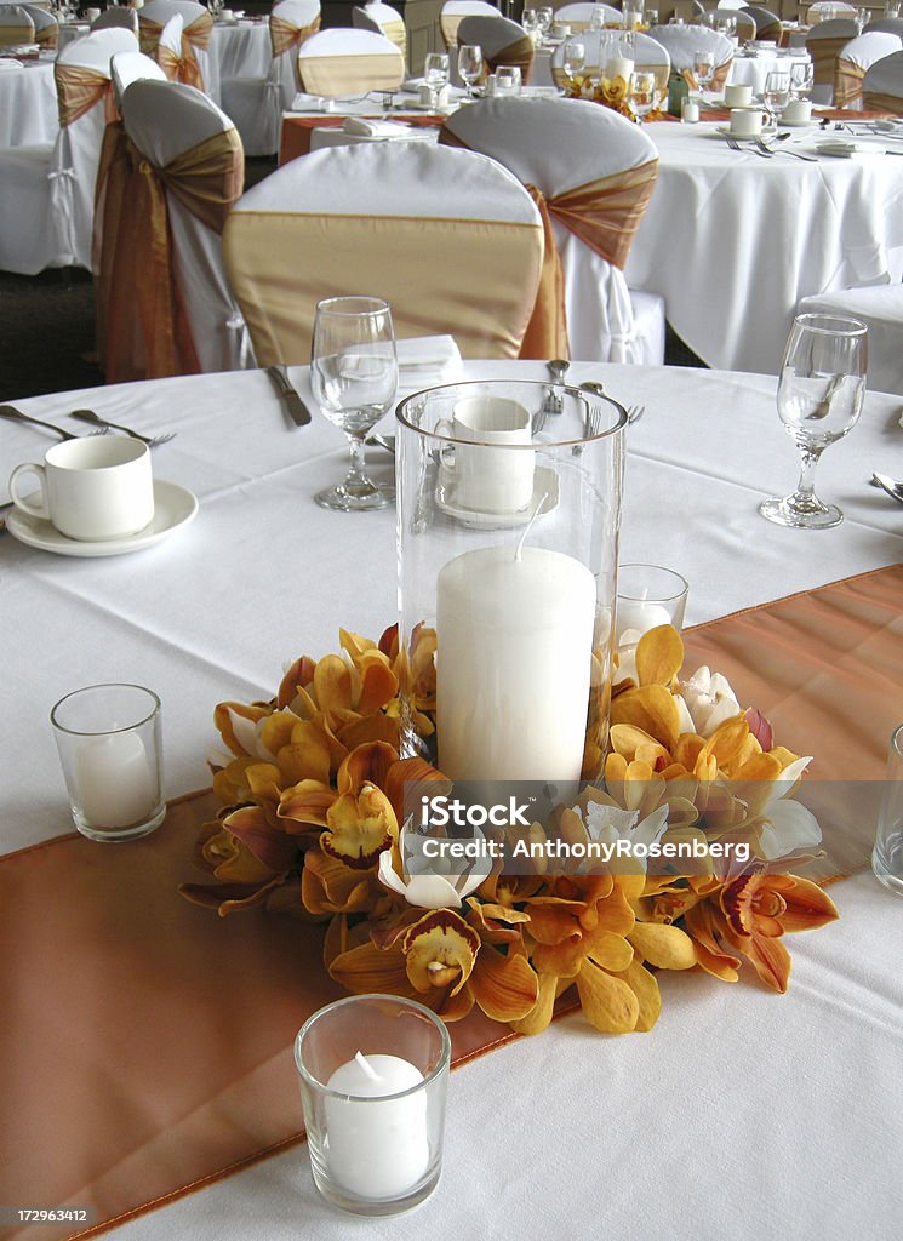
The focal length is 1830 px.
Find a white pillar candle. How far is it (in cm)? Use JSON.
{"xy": [514, 664], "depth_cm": 92.8}
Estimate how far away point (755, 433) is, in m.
1.62
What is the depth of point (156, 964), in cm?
95.5
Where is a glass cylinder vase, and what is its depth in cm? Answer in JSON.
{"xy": [509, 577], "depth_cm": 91.8}
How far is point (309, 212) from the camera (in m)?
2.07
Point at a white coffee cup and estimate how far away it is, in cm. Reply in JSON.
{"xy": [91, 487], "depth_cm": 133.8}
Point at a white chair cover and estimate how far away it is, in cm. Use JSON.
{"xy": [387, 247], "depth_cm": 208.8}
